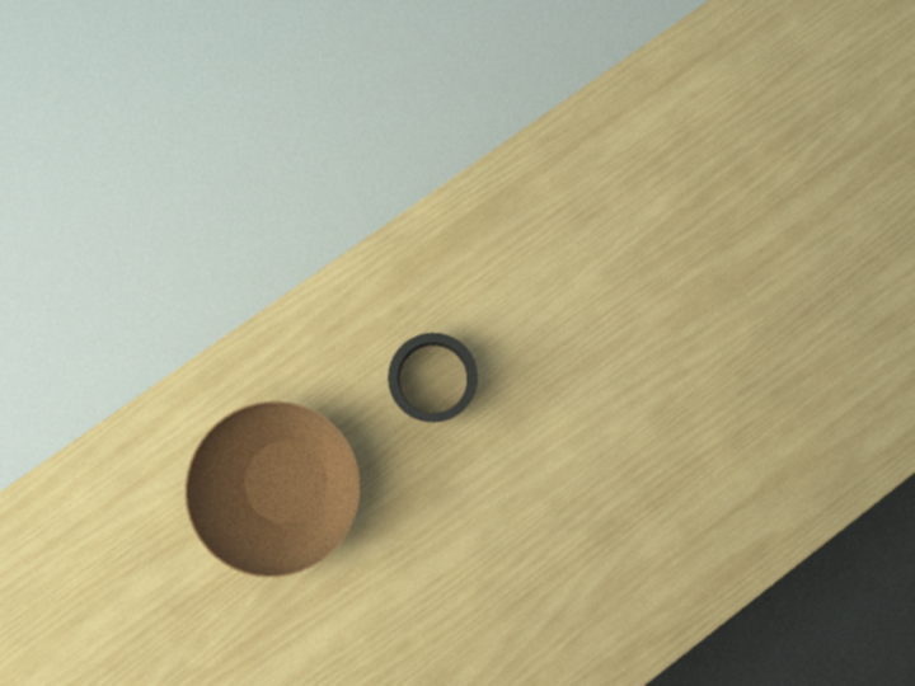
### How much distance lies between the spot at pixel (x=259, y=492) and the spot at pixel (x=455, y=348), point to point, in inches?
10.6 inches

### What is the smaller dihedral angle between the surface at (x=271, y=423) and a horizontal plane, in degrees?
49 degrees

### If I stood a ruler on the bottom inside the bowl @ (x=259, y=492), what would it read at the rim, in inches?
2.4 inches

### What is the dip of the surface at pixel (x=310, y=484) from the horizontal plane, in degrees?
0 degrees

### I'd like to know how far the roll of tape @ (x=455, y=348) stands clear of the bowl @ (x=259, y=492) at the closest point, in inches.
2.5 inches

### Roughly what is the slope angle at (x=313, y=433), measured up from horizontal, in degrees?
47 degrees

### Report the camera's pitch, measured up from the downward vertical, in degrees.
6 degrees

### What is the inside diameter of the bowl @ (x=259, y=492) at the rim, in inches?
6.8 inches

